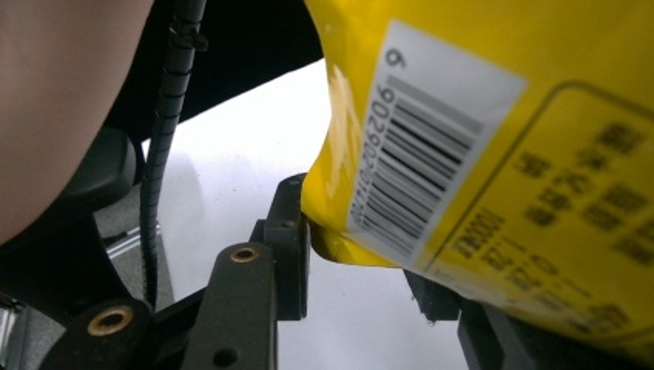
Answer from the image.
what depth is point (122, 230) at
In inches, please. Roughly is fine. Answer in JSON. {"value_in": 45}
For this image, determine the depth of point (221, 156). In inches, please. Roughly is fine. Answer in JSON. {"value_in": 12}
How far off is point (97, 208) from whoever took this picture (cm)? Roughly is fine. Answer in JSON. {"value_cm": 23}
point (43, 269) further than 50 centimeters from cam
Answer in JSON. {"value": false}
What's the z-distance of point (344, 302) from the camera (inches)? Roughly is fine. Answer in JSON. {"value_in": 8}
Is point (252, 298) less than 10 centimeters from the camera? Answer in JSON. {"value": true}
